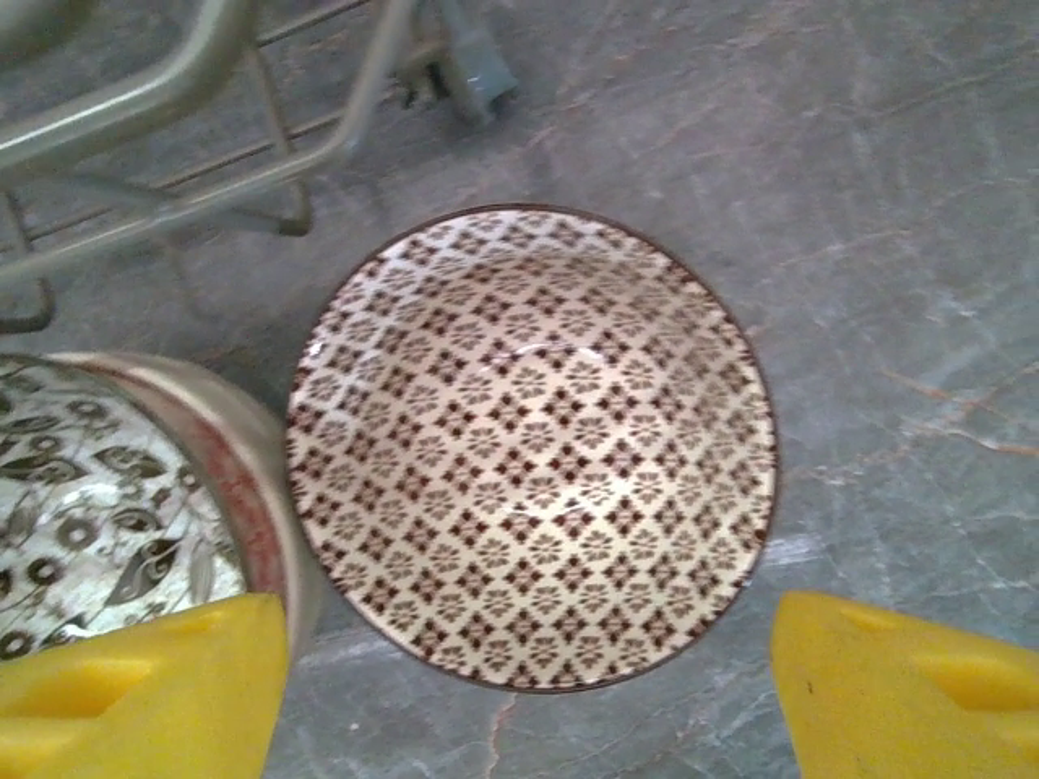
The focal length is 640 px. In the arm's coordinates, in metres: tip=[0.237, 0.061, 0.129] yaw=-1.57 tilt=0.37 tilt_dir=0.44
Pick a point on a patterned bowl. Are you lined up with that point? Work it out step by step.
Patterned bowl: at (531, 434)
Spot straight below the gripper: (583, 457)
Offset right in the image: about -0.016 m
Offset up in the image: about 0.007 m
Image right, in the arm's axes = (cos(yaw), sin(yaw)) = (cos(-1.57), sin(-1.57)) = (0.001, -1.000)
Image up, in the arm's axes = (-sin(yaw), cos(yaw)) = (1.000, 0.001)
Move = offset right * image right + offset up * image up = -0.016 * (0.001, -1.000) + 0.007 * (1.000, 0.001) = (0.007, 0.016) m
New position = tip + move = (0.237, 0.061) + (0.007, 0.016) = (0.244, 0.077) m
Distance to move = sqrt(0.007^2 + 0.016^2) = 0.017 m
Lined up (within 0.02 m)? 0.017 < 0.02, so yes
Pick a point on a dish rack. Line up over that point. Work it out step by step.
Dish rack: at (431, 44)
Spot straight below the gripper: (583, 457)
Offset right in the image: about -0.041 m
Offset up in the image: about 0.117 m
Image right, in the arm's axes = (cos(yaw), sin(yaw)) = (cos(-1.57), sin(-1.57)) = (0.001, -1.000)
Image up, in the arm's axes = (-sin(yaw), cos(yaw)) = (1.000, 0.001)
Move = offset right * image right + offset up * image up = -0.041 * (0.001, -1.000) + 0.117 * (1.000, 0.001) = (0.117, 0.041) m
New position = tip + move = (0.237, 0.061) + (0.117, 0.041) = (0.354, 0.102) m
Distance to move = sqrt(0.117^2 + 0.041^2) = 0.124 m
Lined up already (within 0.02 m)? 0.124 >= 0.02, so no
